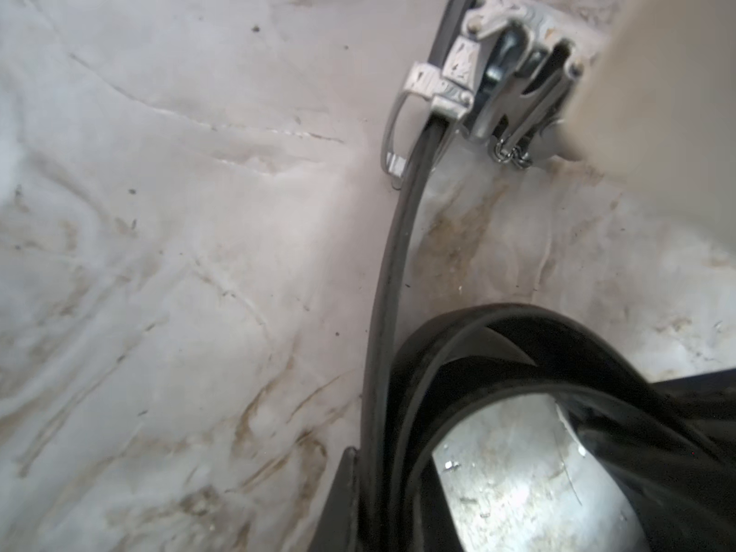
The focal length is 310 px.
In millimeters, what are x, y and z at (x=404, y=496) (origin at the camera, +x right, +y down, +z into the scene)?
(8, 45, 67)

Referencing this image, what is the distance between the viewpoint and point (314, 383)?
0.101 m

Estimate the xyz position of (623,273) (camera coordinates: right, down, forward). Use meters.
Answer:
(0.101, -0.001, 0.121)

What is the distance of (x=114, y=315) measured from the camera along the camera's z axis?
0.098 meters

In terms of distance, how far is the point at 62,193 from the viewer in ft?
0.338

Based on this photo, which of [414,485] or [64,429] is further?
[64,429]

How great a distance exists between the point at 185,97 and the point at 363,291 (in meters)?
0.090

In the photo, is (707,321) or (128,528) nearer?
(128,528)

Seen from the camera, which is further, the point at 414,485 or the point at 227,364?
the point at 227,364

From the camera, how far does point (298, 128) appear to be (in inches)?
4.56

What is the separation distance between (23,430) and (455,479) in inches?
5.18

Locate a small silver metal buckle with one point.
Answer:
(485, 81)

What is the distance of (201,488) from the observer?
3.63 inches

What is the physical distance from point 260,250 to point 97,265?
0.164 ft

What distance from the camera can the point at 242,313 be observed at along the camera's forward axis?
10.2cm

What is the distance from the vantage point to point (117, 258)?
101 millimetres

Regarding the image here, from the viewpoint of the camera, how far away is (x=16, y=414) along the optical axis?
91 mm

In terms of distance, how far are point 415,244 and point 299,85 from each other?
71 mm
